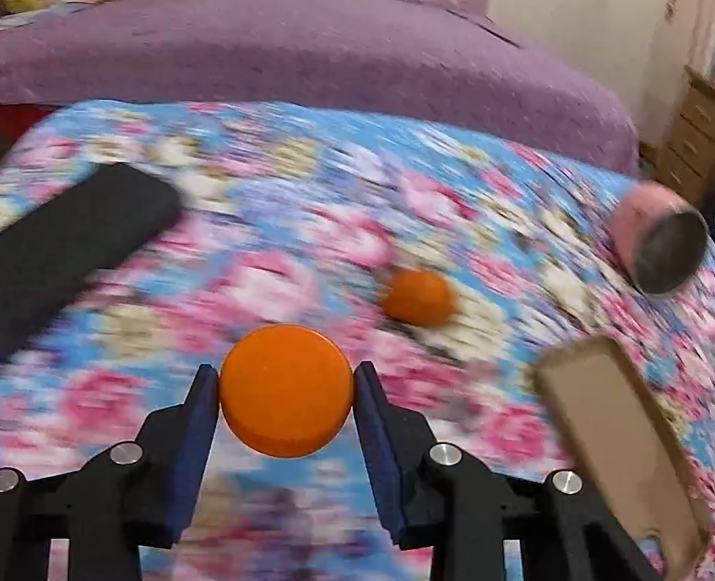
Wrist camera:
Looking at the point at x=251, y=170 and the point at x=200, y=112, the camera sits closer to the point at x=251, y=170.
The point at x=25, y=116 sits 0.75 m from the camera.
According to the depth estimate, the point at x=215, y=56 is 0.74 m from the camera.
